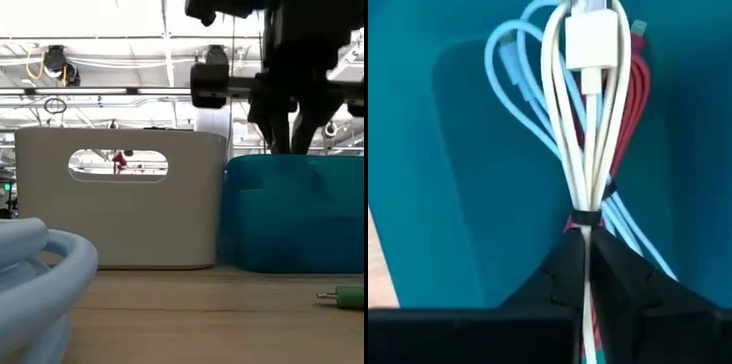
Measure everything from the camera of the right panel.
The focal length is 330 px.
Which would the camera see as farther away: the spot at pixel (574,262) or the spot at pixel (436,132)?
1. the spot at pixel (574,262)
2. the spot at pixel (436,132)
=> 2
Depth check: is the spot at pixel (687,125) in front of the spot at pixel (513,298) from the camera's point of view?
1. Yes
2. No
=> 2
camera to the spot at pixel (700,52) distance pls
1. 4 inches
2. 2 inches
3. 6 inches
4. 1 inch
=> 3
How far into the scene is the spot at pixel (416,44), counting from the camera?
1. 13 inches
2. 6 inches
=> 2
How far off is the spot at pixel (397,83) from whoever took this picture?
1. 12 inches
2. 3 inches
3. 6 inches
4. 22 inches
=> 3
